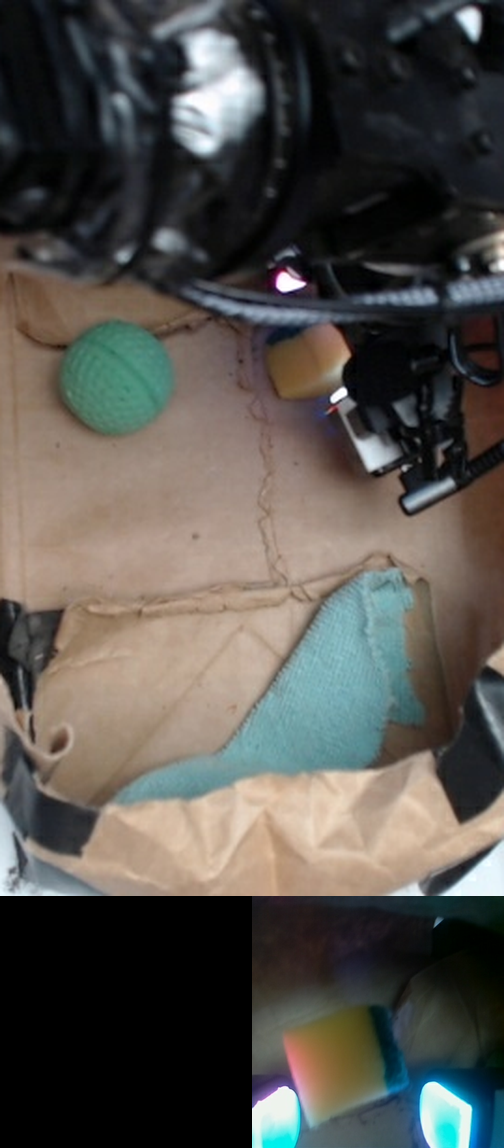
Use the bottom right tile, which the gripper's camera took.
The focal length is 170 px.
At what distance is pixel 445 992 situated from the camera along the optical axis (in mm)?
90

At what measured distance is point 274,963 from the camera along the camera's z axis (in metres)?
0.076

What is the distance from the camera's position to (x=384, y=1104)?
0.087m

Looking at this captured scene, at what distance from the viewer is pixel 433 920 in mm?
86

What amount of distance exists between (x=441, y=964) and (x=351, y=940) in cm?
4.6

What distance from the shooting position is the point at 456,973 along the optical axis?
0.090m

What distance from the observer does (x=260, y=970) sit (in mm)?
75

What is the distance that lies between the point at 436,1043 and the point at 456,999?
2.4cm

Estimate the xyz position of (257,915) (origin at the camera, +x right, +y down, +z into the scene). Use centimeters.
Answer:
(-5.7, -5.2, 7.3)

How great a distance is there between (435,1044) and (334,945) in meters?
0.070

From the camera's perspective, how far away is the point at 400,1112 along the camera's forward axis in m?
0.089

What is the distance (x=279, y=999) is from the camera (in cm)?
7.7

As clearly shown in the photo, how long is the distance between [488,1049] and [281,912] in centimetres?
12.4

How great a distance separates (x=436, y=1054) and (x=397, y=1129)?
0.143ft

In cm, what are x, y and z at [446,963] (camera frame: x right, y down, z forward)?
(3.4, -2.9, 8.9)

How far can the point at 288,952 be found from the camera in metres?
0.077

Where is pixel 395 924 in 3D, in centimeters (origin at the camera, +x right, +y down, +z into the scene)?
(0.9, -4.7, 8.5)
